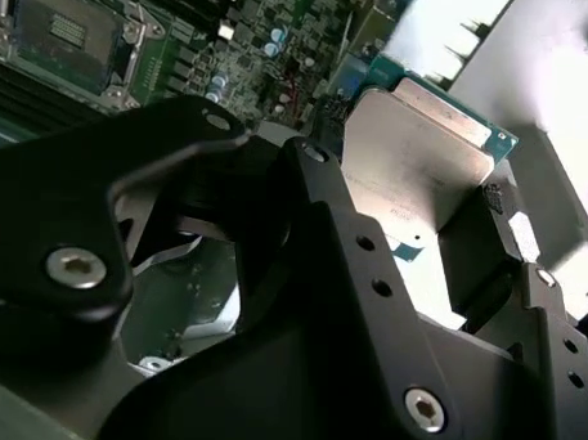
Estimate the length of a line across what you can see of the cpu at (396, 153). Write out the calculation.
True span: about 4.3 cm
Opposite edges: (349, 115), (459, 203)
Span in the image = sqrt((459 - 349)^2 + (203 - 115)^2) = 141 px
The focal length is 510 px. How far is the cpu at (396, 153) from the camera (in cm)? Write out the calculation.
Distance = focal length * true span / span in the image = 510 * 4.3 / 141 = 15.6 cm
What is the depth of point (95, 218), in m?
0.071
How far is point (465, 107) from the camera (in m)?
0.140
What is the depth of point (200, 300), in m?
0.309
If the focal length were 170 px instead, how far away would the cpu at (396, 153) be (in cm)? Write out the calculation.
Distance = focal length * true span / span in the image = 170 * 4.3 / 141 = 5.2 cm
